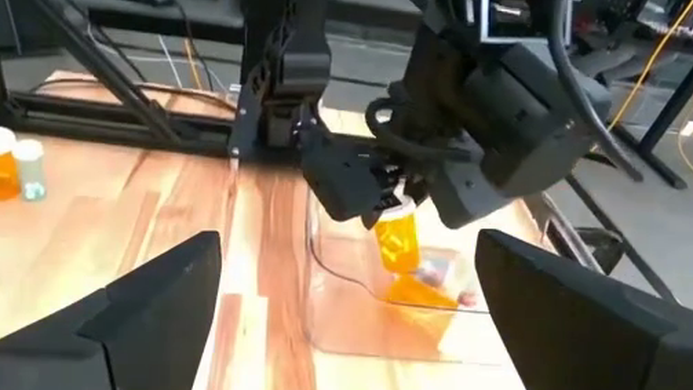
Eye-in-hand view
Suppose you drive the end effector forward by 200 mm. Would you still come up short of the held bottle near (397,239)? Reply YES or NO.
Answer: YES.
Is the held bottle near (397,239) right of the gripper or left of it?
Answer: Right.
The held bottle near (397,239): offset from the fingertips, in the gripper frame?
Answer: Right by 66 mm / down by 147 mm / forward by 265 mm.
